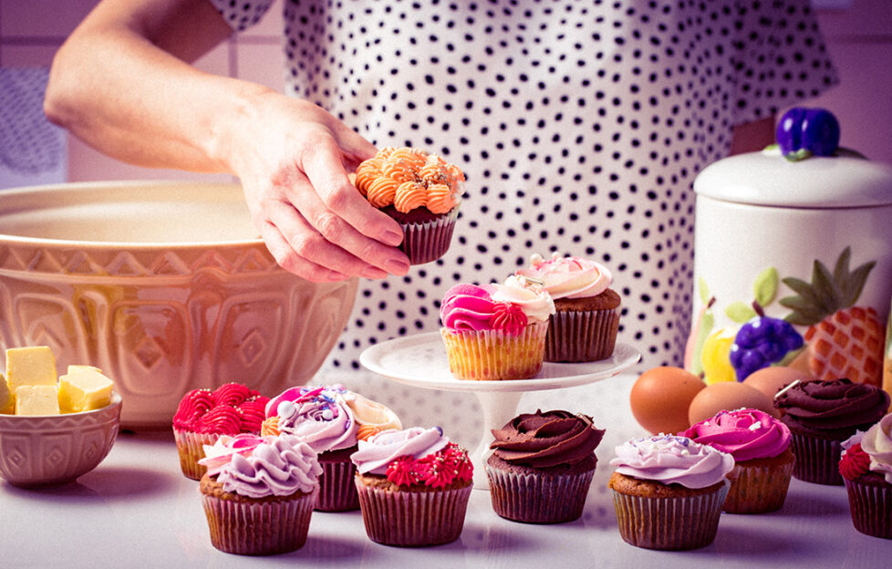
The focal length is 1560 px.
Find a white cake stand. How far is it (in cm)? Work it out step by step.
Pixel: (491, 395)
Edges: (359, 359), (638, 359)
Size in the image = 638 − 359 = 279 px
True size ≈ 18.0 cm
Depth = focal length × true size / size in the image = 1560 × 18.0 / 279 = 100.6 cm
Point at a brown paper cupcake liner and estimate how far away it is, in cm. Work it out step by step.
Pixel: (413, 515)
Edges: (362, 514), (463, 516)
Size in the image = √((463 − 362)² + (516 − 514)²) = 101 px
True size ≈ 5.9 cm
Depth = focal length × true size / size in the image = 1560 × 5.9 / 101 = 91.1 cm
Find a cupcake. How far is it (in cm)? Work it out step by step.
Pixel: (329, 434)
Edges: (304, 387), (358, 507)
Size in the image = √((358 − 304)² + (507 − 387)²) = 132 px
True size ≈ 8.2 cm
Depth = focal length × true size / size in the image = 1560 × 8.2 / 132 = 96.9 cm
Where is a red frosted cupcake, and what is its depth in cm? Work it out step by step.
Pixel: (412, 487)
Edges: (385, 430), (441, 543)
Size in the image = √((441 − 385)² + (543 − 430)²) = 126 px
True size ≈ 7.4 cm
Depth = focal length × true size / size in the image = 1560 × 7.4 / 126 = 91.6 cm
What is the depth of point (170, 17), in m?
1.337
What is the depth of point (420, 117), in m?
1.379
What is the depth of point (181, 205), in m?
1.255
